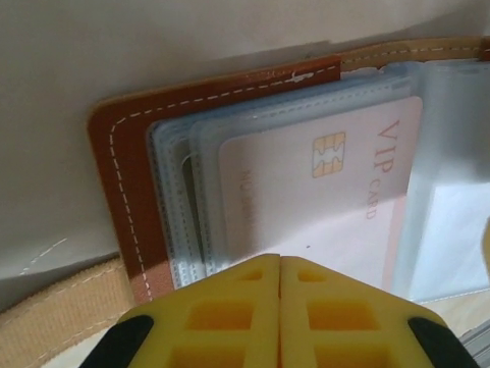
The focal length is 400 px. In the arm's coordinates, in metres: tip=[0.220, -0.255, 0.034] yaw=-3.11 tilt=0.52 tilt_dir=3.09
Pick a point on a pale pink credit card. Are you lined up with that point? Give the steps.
Pale pink credit card: at (315, 176)
Spot straight below the gripper: (263, 250)
Offset right in the picture ≈ 0.015 m
Offset up in the picture ≈ 0.019 m
Picture right, in the arm's axes = (cos(yaw), sin(yaw)) = (cos(-3.11), sin(-3.11)) = (-1.000, -0.032)
Picture up, in the arm's axes = (-sin(yaw), cos(yaw)) = (0.032, -1.000)
Move = offset right × picture right + offset up × picture up = 0.015 × (-1.000, -0.032) + 0.019 × (0.032, -1.000) = (-0.014, -0.019) m
Target = tip + move = (0.220, -0.255) + (-0.014, -0.019) = (0.206, -0.274) m
Distance to move = √((-0.014)² + (-0.019)²) = 0.024 m
Lined up (within 0.02 m)? 0.024 ≥ 0.02, so no
